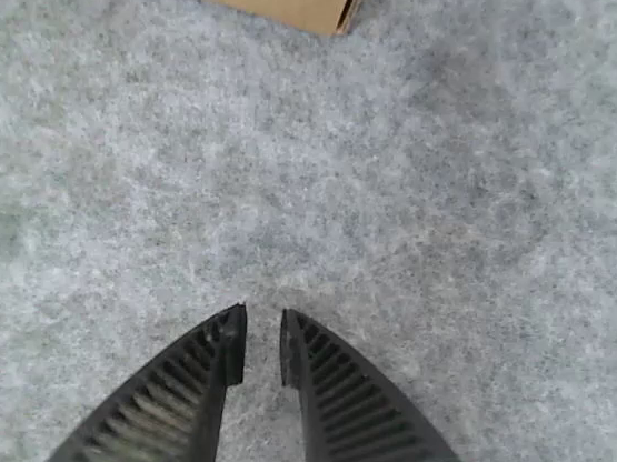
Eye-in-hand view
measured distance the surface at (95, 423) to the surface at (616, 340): 14 cm
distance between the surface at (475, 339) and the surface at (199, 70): 11 cm
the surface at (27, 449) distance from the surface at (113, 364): 3 cm
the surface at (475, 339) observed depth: 14 cm
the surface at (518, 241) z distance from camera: 15 cm
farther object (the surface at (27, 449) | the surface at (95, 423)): The surface at (27, 449)
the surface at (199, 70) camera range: 14 cm
